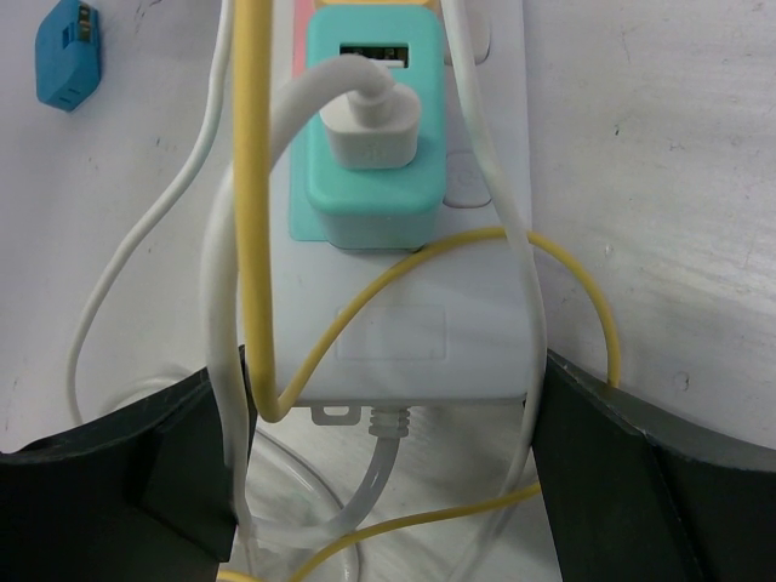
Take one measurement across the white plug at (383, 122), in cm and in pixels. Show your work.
True size ≈ 1.8 cm
Edge pixels: (335, 157), (419, 97)
Size in pixels = √((419 - 335)² + (157 - 97)²) = 103 px
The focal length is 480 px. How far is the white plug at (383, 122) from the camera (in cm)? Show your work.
Depth = focal length × true size / size in pixels = 480 × 1.8 / 103 = 8.4 cm
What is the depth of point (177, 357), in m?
0.245
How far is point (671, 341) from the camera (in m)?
0.129
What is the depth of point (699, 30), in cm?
13.1
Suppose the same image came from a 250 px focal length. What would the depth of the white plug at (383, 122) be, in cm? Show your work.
Depth = focal length × true size / size in pixels = 250 × 1.8 / 103 = 4.4 cm
